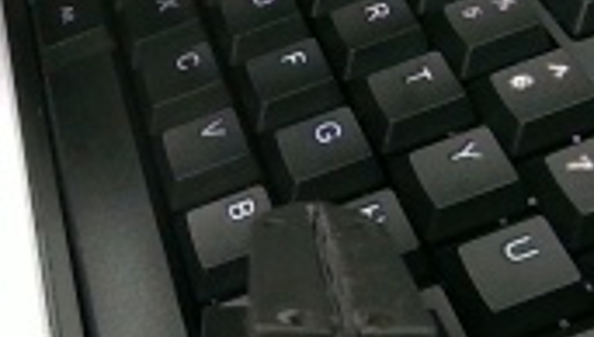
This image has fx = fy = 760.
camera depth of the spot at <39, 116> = 6.0 in
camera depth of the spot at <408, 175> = 5.0 in
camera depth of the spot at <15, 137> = 6.6 in
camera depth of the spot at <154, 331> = 4.7 in
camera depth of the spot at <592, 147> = 4.9 in
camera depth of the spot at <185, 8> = 6.3 in
